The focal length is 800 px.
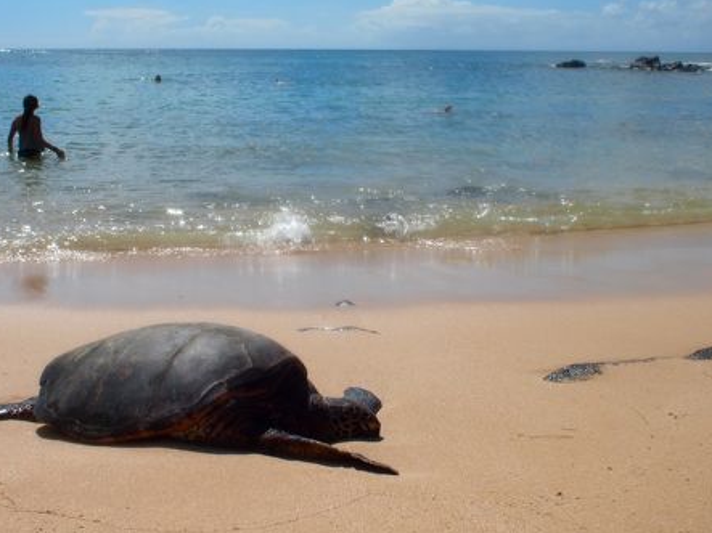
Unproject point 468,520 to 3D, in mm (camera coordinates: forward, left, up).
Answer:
(3369, -454, -1036)

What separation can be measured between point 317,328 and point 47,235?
5092 mm

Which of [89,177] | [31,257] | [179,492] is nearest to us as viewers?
[179,492]

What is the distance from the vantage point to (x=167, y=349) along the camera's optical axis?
4.39 m

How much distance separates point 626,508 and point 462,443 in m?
0.96

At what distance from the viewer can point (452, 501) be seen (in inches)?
139

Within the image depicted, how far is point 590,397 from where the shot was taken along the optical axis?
4985 millimetres

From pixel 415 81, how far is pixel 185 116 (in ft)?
124

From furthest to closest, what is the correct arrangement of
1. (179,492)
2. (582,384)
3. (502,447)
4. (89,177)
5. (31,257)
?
(89,177), (31,257), (582,384), (502,447), (179,492)

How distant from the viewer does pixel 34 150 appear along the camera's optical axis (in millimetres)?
16009

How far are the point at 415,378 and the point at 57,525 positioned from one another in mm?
2727

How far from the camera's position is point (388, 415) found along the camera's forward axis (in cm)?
478

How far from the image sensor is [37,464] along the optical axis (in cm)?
376

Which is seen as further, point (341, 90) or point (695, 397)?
point (341, 90)

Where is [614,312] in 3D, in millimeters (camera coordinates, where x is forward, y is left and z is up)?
(7296, -2273, -398)

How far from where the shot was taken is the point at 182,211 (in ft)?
38.6

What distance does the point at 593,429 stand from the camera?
14.7 ft

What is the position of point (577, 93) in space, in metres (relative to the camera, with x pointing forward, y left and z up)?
(44.06, -11.96, 9.37)

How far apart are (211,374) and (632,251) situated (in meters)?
7.20

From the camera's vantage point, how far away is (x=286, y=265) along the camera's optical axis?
29.4ft

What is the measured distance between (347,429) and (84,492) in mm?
1481

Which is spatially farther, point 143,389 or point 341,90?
point 341,90

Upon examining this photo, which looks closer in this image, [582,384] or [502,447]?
[502,447]
